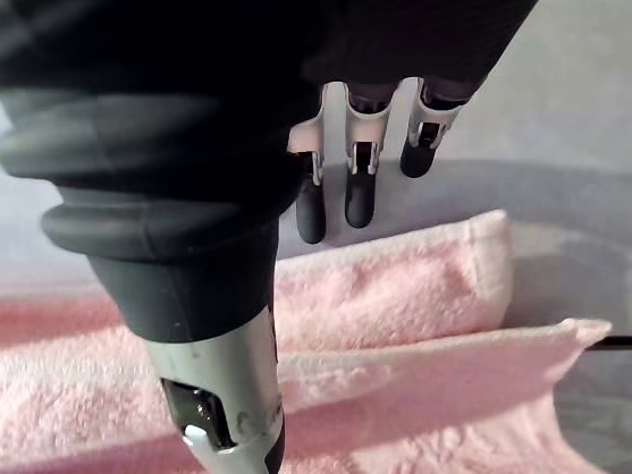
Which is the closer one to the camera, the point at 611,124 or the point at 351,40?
the point at 351,40

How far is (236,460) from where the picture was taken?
80mm

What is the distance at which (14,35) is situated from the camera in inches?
1.53

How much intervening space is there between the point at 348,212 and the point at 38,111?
0.435ft

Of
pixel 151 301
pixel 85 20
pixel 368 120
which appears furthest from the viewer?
pixel 368 120

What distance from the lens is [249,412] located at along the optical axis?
0.075m

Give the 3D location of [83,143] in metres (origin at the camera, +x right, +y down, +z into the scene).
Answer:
(-0.031, -0.012, 0.045)

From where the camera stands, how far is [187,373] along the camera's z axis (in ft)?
0.218

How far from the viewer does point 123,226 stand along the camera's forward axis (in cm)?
5.2

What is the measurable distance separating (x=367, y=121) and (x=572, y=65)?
9.4cm

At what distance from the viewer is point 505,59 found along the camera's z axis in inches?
5.84

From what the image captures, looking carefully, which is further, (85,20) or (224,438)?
(224,438)

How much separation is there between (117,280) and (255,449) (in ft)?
0.178

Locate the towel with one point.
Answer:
[406,305]

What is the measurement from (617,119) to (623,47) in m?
0.031

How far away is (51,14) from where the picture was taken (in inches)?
1.47

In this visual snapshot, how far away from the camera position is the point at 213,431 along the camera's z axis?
73 mm

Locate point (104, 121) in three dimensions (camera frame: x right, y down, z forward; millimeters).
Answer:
(-27, -15, 44)
